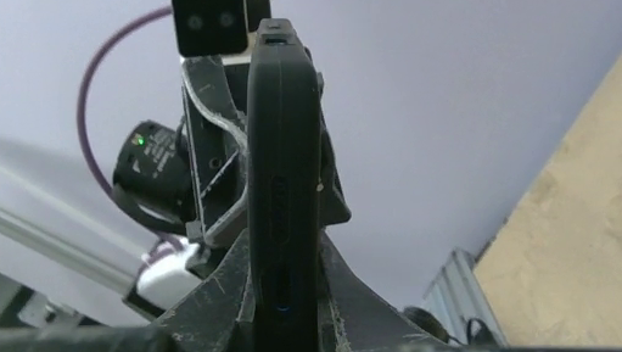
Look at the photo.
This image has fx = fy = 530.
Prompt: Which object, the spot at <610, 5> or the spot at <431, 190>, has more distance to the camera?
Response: the spot at <431, 190>

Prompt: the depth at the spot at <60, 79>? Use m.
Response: approx. 0.845 m

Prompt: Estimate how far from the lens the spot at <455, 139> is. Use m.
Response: approx. 0.766 m

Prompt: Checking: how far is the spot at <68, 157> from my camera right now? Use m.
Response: approx. 0.902 m

